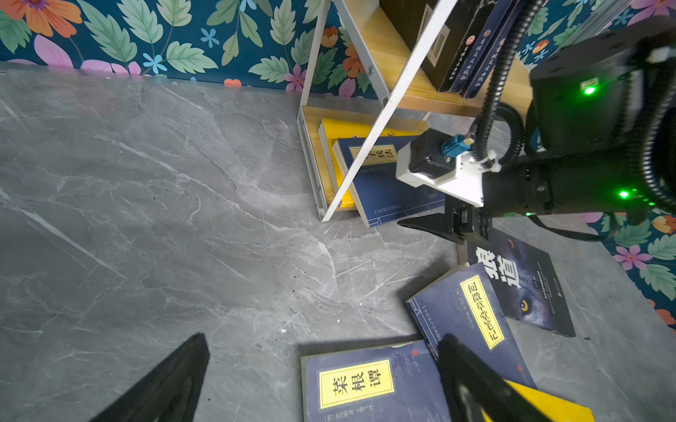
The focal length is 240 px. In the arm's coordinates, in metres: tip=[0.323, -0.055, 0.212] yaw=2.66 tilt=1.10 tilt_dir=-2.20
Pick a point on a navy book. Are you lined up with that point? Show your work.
Navy book: at (381, 383)
Where the gripper would land, going straight down: (272, 372)
Error right in the image ≈ 0.124 m
Error up in the image ≈ -0.009 m
Image right, in the arm's axes = (cos(yaw), sin(yaw)) = (cos(2.66), sin(2.66)) = (-0.886, 0.463)
Image up, in the arm's axes = (-sin(yaw), cos(yaw)) = (-0.463, -0.886)
Move = error right × image right + error up × image up = 0.124 × (-0.886, 0.463) + (-0.009) × (-0.463, -0.886) = (-0.106, 0.065) m
New position = tip + move = (0.323, -0.055) + (-0.106, 0.065) = (0.217, 0.010) m
Distance to move = √((-0.106)² + 0.065²) = 0.124 m
Lined up (within 0.02 m)? 0.124 ≥ 0.02, so no
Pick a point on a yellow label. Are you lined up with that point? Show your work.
Yellow label: at (348, 384)
Where the gripper would land, going straight down: (272, 372)
Error right in the image ≈ 0.082 m
Error up in the image ≈ -0.010 m
Image right, in the arm's axes = (cos(yaw), sin(yaw)) = (cos(2.66), sin(2.66)) = (-0.886, 0.463)
Image up, in the arm's axes = (-sin(yaw), cos(yaw)) = (-0.463, -0.886)
Move = error right × image right + error up × image up = 0.082 × (-0.886, 0.463) + (-0.010) × (-0.463, -0.886) = (-0.068, 0.047) m
New position = tip + move = (0.323, -0.055) + (-0.068, 0.047) = (0.255, -0.008) m
Distance to move = √((-0.068)² + 0.047²) = 0.083 m
Lined up (within 0.02 m)? 0.083 ≥ 0.02, so no
